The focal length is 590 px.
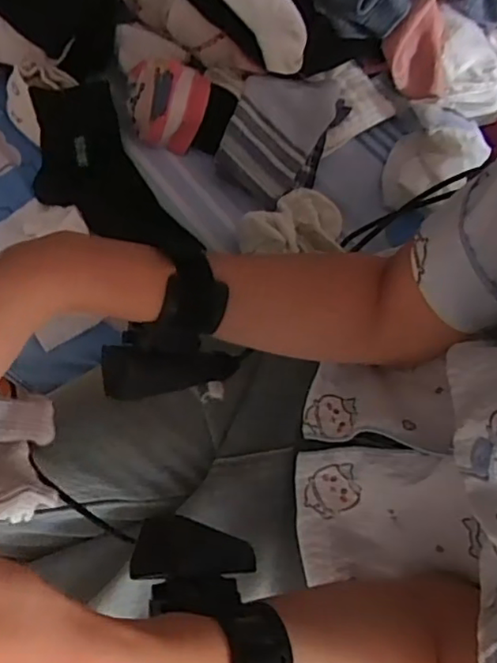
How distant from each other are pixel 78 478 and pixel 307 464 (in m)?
0.17

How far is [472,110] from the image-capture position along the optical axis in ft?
1.97

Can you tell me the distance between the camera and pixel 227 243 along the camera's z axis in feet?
1.84

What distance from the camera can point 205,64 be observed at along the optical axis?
1.884 ft

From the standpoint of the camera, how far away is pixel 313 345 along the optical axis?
0.37 m

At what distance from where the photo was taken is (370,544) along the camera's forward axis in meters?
0.41

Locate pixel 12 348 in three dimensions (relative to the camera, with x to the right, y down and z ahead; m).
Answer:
(-0.111, 0.008, 0.275)

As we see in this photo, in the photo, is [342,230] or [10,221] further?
[342,230]

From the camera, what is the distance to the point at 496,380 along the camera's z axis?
10.19 inches

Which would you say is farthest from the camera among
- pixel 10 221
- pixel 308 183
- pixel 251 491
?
pixel 308 183

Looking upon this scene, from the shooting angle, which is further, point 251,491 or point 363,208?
point 363,208

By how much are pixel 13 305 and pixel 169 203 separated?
31.4 cm

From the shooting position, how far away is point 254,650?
268mm

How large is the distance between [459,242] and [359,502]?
0.19m

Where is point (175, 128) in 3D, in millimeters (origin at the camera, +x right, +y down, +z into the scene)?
(-67, -187, 540)

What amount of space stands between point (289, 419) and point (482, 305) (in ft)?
0.50

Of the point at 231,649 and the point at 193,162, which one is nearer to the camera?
the point at 231,649

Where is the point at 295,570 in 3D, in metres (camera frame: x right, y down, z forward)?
(0.032, 0.163, 0.411)

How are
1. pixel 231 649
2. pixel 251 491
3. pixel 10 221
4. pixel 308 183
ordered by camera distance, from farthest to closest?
pixel 308 183 → pixel 10 221 → pixel 251 491 → pixel 231 649

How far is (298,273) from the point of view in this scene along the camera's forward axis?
35.6 centimetres

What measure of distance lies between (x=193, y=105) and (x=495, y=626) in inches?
17.80

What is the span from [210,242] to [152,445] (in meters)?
0.21

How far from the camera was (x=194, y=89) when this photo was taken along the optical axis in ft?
1.74
